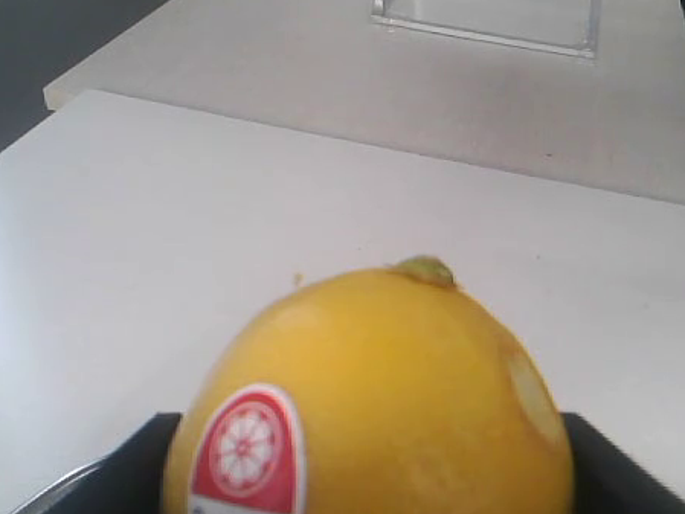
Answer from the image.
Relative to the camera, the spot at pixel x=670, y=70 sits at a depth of 74 centimeters.
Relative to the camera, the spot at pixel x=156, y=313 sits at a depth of 43 centimeters.
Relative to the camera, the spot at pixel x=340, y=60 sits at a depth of 74 centimeters.
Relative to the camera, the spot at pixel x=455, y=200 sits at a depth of 53 centimeters.
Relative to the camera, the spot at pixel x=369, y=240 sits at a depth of 48 centimeters.
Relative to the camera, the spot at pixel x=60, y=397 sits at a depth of 38 centimeters.
